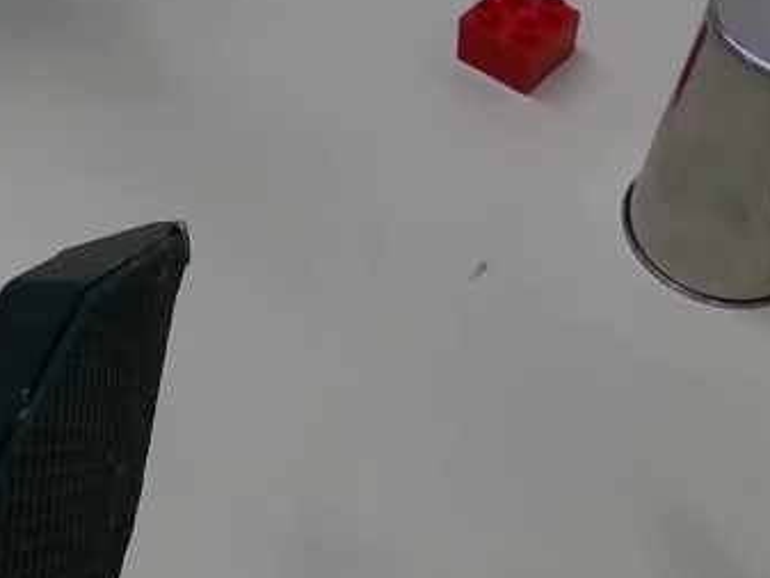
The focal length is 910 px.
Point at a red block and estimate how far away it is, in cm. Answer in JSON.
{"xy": [517, 35], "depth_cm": 29.9}
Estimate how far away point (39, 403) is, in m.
0.064
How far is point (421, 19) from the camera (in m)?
0.335
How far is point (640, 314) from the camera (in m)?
0.250
